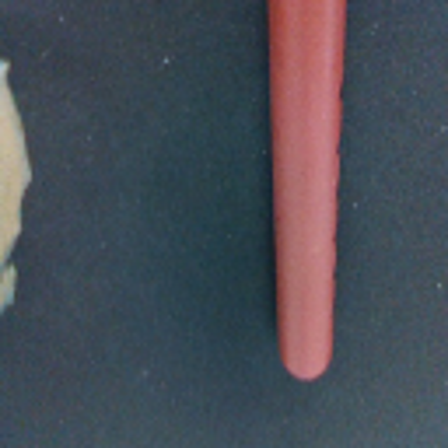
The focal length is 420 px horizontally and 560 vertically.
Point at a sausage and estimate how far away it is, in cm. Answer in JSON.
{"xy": [306, 176], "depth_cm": 11.7}
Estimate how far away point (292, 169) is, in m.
0.118
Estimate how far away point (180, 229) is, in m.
0.141
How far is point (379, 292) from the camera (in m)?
0.151
